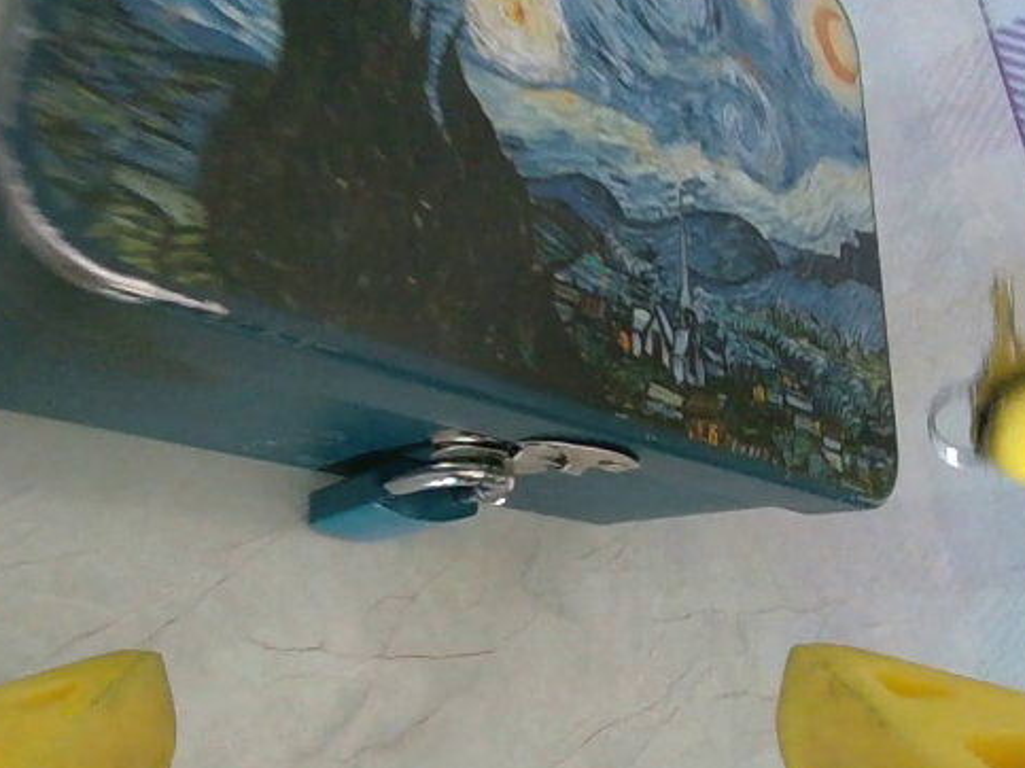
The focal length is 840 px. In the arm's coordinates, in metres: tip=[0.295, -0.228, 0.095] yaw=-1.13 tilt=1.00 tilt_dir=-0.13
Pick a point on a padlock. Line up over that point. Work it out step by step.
Padlock: pixel (406, 491)
Where the gripper would land: (199, 682)
Gap right in the picture ≈ 0.022 m
Gap up in the picture ≈ 0.033 m
Picture right, in the arm's axes = (cos(yaw), sin(yaw)) = (cos(-1.13), sin(-1.13)) = (0.427, -0.904)
Picture up, in the arm's axes = (-sin(yaw), cos(yaw)) = (0.904, 0.427)
Move = gap right * picture right + gap up * picture up = 0.022 * (0.427, -0.904) + 0.033 * (0.904, 0.427) = (0.039, -0.006) m
Goal = tip + move = (0.295, -0.228) + (0.039, -0.006) = (0.334, -0.234) m
Distance to move = sqrt(0.039^2 + (-0.006)^2) = 0.039 m
Already lined up (within 0.02 m)? 0.039 >= 0.02, so no
